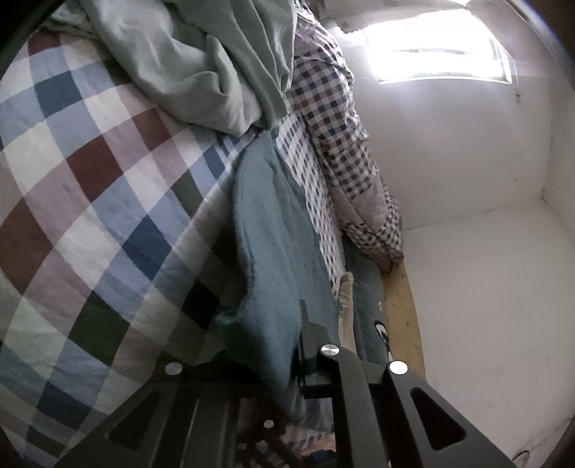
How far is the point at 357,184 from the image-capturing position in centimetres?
89.4

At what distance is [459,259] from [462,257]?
0.031 m

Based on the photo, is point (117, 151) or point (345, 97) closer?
point (117, 151)

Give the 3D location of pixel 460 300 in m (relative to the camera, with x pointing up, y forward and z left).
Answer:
(-0.321, 1.056, -1.143)

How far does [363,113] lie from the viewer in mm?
1058

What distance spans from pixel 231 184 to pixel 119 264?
0.127 meters

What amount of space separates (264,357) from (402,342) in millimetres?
1301

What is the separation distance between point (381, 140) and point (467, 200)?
0.950 metres

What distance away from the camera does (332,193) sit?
0.927m

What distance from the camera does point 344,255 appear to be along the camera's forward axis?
115.4 centimetres

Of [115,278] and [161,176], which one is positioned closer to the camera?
[115,278]

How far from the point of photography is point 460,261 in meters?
1.215

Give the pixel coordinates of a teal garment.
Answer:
(273, 231)

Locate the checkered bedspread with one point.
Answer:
(89,179)

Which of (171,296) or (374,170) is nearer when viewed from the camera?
(171,296)

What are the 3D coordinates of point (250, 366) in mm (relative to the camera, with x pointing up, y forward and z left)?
(-42, 72, 12)

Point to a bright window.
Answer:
(438, 54)

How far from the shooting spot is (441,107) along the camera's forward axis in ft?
2.918

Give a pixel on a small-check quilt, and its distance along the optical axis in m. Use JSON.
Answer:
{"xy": [345, 143], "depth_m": 0.750}

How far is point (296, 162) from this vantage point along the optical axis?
1.614 ft

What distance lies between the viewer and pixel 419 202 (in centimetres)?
143.3
